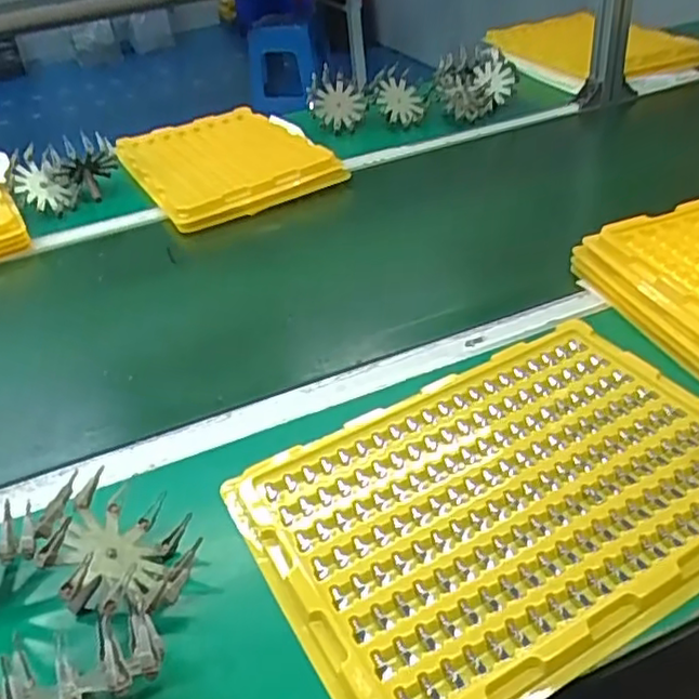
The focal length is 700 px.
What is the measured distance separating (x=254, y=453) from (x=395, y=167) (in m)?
0.572

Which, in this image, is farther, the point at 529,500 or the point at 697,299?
the point at 697,299

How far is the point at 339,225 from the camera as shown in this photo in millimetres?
1006

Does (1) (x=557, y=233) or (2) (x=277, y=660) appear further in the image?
(1) (x=557, y=233)

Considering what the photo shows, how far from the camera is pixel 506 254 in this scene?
108.8cm

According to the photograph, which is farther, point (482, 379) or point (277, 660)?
point (482, 379)

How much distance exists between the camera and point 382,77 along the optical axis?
1091mm

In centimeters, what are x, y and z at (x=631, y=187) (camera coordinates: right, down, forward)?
(45.6, -26.2, 112.7)

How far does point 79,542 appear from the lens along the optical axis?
1.532ft

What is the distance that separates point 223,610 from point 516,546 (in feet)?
0.684

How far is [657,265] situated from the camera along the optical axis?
0.653 m

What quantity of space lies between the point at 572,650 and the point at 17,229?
32.77 inches

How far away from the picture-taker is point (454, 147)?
1052mm

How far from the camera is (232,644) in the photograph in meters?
0.470

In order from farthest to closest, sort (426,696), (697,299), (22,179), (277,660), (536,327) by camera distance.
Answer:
(22,179)
(536,327)
(697,299)
(277,660)
(426,696)

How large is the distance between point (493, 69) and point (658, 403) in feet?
2.381

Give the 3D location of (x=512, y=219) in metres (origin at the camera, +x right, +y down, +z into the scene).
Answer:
(0.248, -0.198, 1.061)

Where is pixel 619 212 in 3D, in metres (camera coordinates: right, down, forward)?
(0.437, -0.222, 1.129)

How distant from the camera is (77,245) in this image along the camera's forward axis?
943 millimetres

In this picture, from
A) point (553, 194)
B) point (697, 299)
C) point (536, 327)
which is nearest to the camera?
point (697, 299)

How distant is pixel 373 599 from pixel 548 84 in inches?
37.12

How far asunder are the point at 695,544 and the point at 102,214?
882mm

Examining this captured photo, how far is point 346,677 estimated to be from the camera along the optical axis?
41.7 centimetres
